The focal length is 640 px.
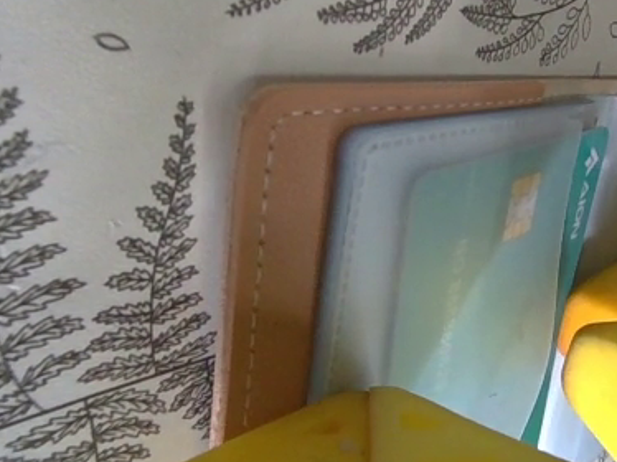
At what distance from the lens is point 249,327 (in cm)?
8.3

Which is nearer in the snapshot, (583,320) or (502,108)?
(502,108)

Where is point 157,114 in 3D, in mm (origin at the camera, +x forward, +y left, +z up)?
(67, 16, 12)

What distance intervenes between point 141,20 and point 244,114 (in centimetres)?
1.6

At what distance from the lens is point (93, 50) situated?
0.200 feet

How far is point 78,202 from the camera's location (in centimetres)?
6.6

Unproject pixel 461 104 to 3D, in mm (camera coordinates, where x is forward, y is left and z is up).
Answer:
(93, -23, 19)

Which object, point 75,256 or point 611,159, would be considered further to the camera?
point 611,159

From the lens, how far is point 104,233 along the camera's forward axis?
6.9 centimetres

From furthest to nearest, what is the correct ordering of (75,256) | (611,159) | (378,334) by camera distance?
(611,159)
(378,334)
(75,256)

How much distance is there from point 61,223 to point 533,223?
79mm

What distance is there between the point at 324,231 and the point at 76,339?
3.1 cm

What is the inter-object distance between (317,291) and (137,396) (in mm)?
25

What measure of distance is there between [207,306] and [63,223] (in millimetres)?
22

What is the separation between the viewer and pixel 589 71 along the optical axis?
0.120 metres

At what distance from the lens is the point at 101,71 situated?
0.204 feet

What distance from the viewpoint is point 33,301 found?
0.067 meters

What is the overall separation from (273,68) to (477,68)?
0.039 metres

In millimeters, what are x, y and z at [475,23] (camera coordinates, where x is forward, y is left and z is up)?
(93, -25, 31)

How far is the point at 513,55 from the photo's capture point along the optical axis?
0.102m

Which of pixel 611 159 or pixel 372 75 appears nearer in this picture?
pixel 372 75

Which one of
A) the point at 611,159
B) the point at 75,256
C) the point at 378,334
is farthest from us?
the point at 611,159

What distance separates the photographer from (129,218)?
0.229ft
